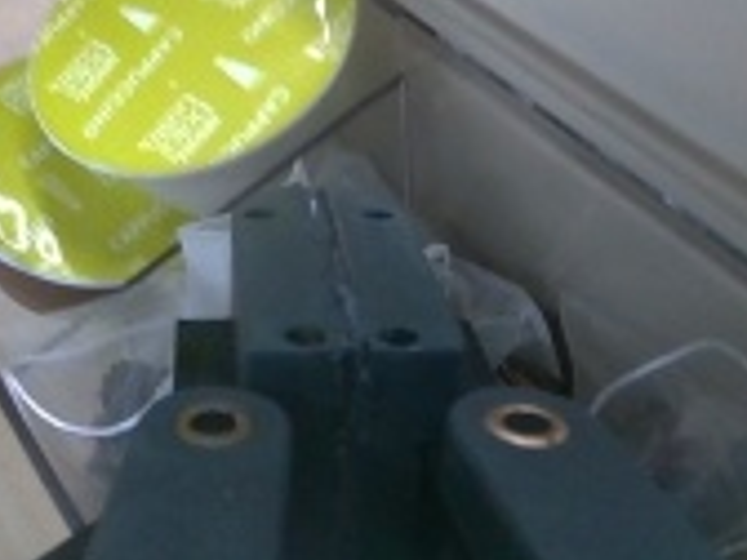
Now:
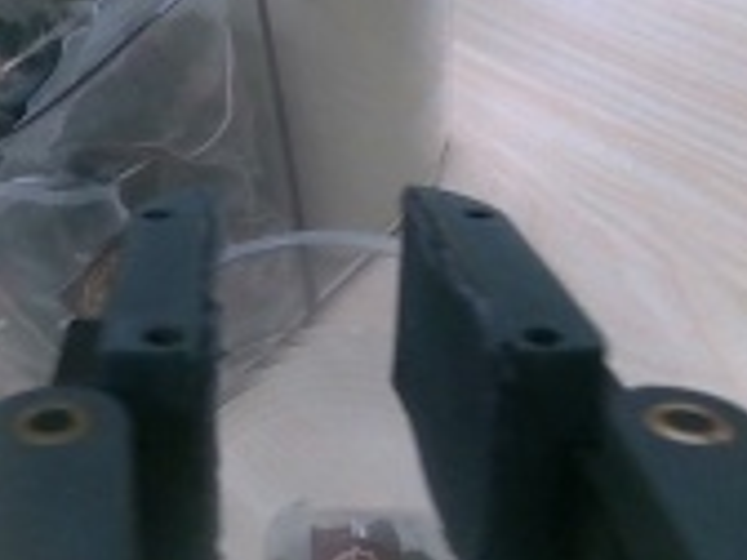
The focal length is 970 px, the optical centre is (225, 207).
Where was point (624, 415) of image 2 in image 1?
on the gripper
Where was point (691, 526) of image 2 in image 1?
on the gripper
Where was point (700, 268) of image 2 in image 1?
out of view
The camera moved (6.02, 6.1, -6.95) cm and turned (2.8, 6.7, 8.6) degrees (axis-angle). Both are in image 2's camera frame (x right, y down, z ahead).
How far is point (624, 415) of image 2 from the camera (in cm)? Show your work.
In image 1: it moves with the camera, so can't triangulate
Estimated depth ≈ 7.1 cm
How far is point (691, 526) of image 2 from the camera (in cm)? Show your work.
In image 1: it moves with the camera, so can't triangulate
Estimated depth ≈ 5.9 cm
